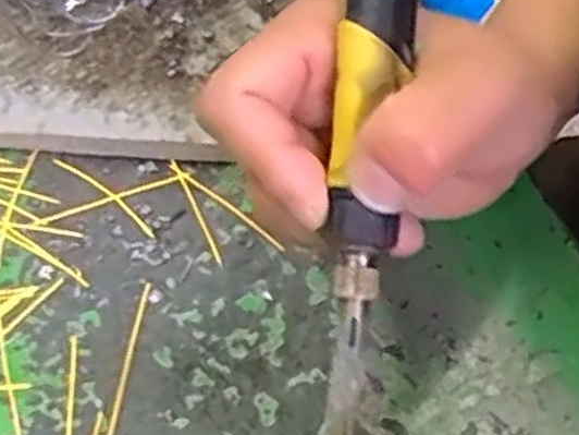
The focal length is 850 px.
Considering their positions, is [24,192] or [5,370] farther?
[24,192]

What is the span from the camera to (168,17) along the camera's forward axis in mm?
331

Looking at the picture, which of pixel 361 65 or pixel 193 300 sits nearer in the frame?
pixel 361 65

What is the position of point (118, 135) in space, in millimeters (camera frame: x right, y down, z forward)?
(-59, -28, 300)

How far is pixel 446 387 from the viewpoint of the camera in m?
0.24

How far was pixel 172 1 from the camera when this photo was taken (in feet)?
1.10

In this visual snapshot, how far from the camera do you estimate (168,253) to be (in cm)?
28.2

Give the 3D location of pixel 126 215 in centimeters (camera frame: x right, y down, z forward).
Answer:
(-5.5, -0.1, 29.2)

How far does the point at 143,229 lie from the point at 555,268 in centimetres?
13.6

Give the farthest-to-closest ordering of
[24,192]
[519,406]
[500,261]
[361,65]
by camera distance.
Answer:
[24,192]
[500,261]
[519,406]
[361,65]

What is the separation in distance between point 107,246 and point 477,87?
0.14 meters

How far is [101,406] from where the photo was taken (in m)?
0.25

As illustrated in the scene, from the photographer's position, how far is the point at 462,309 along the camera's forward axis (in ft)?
0.85

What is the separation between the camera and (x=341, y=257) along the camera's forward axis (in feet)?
0.70

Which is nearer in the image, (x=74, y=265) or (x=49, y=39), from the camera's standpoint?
(x=74, y=265)

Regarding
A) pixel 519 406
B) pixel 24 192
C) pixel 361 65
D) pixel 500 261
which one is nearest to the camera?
pixel 361 65

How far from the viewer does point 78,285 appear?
27.5 centimetres

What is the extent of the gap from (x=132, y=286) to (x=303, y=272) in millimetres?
55

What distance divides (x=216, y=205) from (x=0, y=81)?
0.319 ft

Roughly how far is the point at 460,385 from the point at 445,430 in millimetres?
15

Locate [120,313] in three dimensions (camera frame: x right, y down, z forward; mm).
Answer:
(-52, 30, 268)

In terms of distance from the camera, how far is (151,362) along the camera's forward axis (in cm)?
25.6

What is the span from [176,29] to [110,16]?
2.9 centimetres
